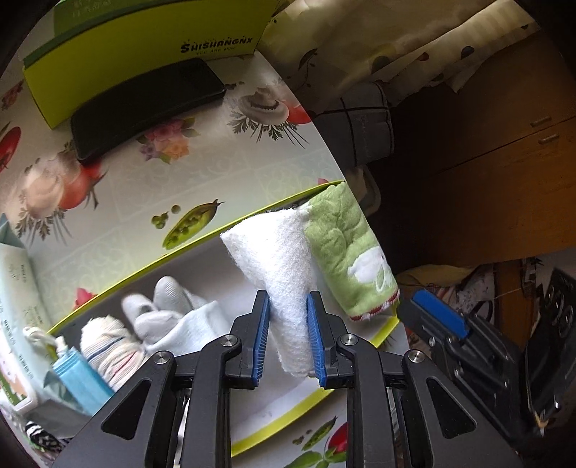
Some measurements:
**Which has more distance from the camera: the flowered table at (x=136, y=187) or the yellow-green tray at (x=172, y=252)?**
flowered table

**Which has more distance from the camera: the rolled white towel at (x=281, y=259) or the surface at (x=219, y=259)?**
surface at (x=219, y=259)

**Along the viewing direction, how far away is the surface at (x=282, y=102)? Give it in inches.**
8.7

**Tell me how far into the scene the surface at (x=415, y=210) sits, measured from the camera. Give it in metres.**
0.803

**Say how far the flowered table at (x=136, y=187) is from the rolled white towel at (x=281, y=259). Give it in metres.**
0.136

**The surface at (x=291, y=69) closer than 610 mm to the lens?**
Yes.

